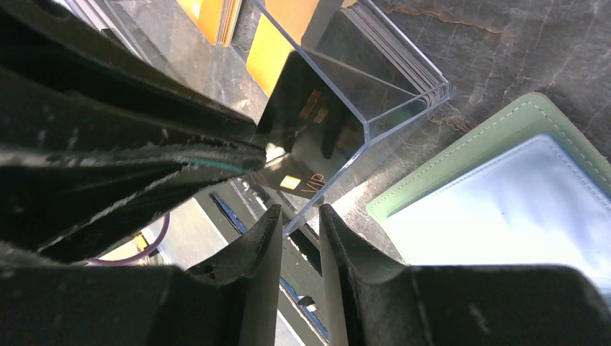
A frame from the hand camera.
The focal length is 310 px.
Let me know the depth of pixel (61, 125). Round it. Around 7 centimeters
How far off is pixel (222, 120) from whoever took this picture? Round it. Around 11 centimeters
Using depth, how far is pixel (222, 120) from pixel (143, 326)? Round it. Around 9 centimeters
For this image, determine the depth of pixel (125, 152). Round it. Around 8 centimeters
